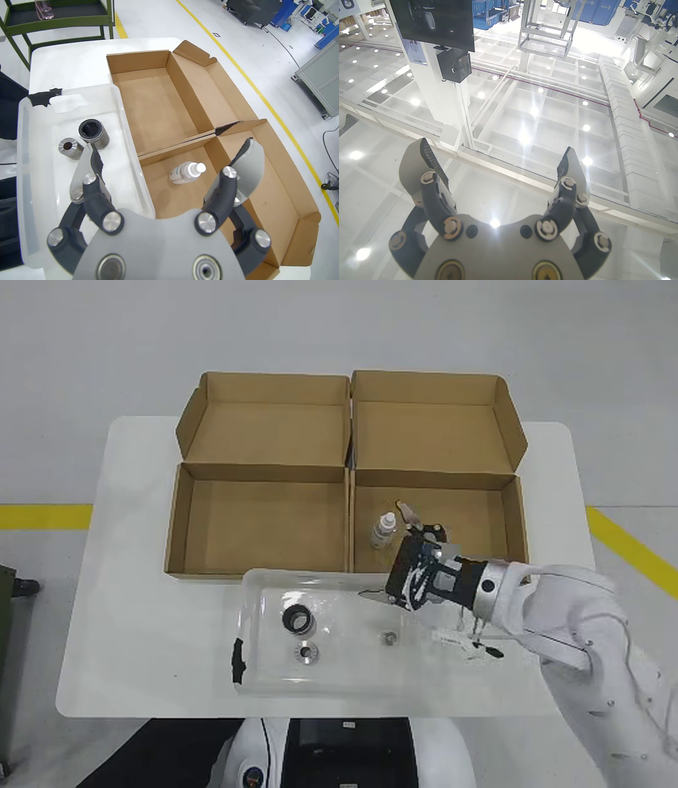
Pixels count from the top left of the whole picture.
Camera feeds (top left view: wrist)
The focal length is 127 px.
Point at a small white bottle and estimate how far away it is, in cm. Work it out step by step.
Pixel: (185, 172)
Edge pixels: (184, 162), (191, 182)
Size in pixels = sqrt((191 - 184)^2 + (182 - 162)^2) = 21 px
Actual size: about 3.8 cm
Distance = focal length * actual size / size in pixels = 127 * 3.8 / 21 = 23.0 cm
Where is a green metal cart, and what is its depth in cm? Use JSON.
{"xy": [53, 16], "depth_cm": 74.6}
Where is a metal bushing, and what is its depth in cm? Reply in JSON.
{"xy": [68, 147], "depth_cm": 26.6}
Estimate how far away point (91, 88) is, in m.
0.271
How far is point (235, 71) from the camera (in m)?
1.607
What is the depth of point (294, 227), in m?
0.304
